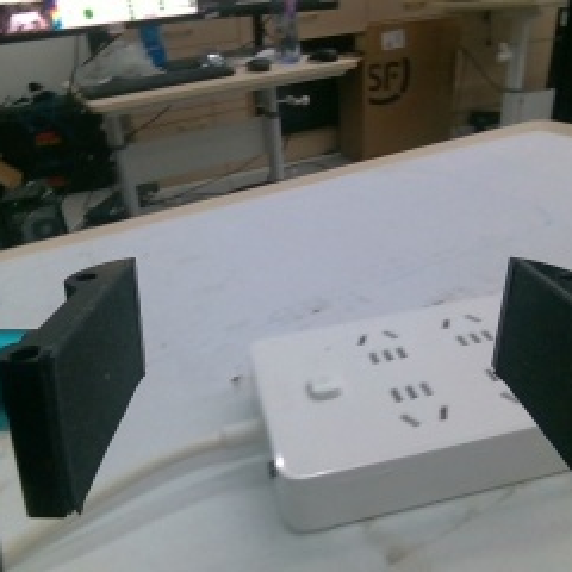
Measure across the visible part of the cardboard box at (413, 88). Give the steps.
Physical span ≈ 59.2 cm
Endpoints: (342, 88), (454, 88)
Apparent span = 454 - 342 = 112 px
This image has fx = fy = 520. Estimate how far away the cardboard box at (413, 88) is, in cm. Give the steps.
Depth = focal length * physical span / apparent span = 520 * 59.2 / 112 = 274.9 cm
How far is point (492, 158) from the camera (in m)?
0.543
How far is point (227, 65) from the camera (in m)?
1.586
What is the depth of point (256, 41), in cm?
193.6
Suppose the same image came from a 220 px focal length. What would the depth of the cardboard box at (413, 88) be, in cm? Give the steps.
Depth = focal length * physical span / apparent span = 220 * 59.2 / 112 = 116.3 cm
